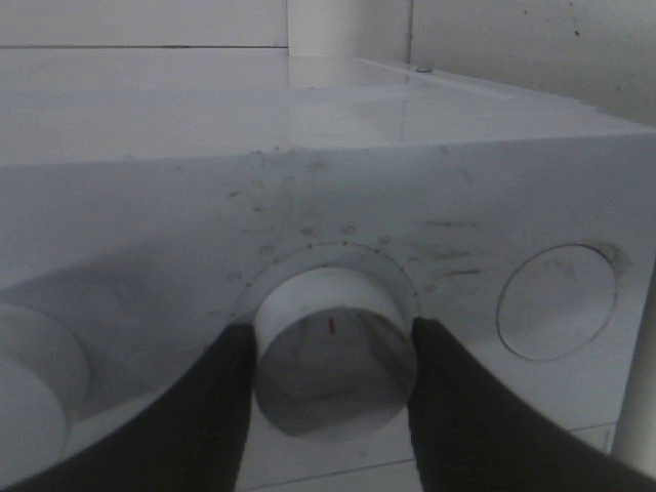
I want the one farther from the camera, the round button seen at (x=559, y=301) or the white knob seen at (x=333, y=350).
round button
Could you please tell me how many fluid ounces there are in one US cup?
8 US fluid ounces
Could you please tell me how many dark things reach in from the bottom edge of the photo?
Two
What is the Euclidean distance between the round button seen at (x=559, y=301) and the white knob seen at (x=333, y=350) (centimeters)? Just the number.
6.8
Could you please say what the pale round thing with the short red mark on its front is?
It is a white knob on the front of a white panel.
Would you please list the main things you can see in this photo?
White panel, knobs, flat round disc, dark gripper fingers
